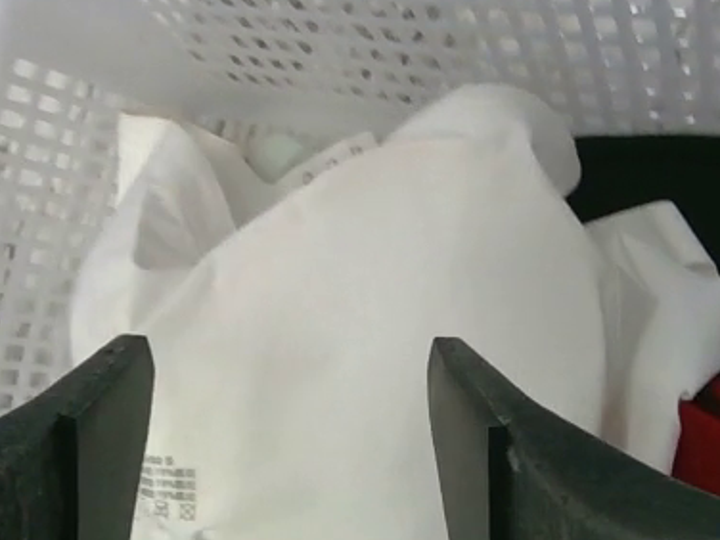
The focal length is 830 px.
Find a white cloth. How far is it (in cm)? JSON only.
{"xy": [292, 293], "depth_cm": 23.6}
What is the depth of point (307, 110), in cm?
34.2
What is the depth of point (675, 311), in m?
0.217
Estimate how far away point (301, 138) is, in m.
0.355
